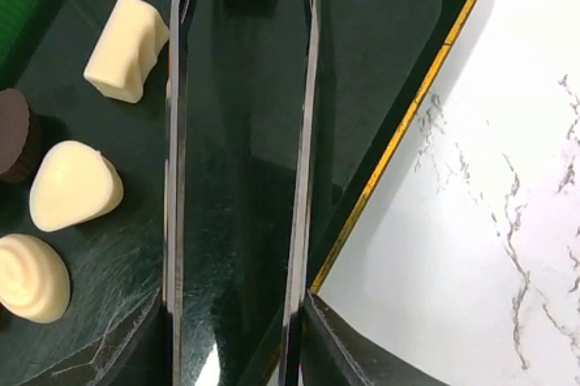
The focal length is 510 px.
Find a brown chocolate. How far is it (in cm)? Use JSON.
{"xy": [8, 129], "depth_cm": 19.6}
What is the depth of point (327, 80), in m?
0.188
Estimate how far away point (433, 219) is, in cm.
17.2
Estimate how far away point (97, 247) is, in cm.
19.9
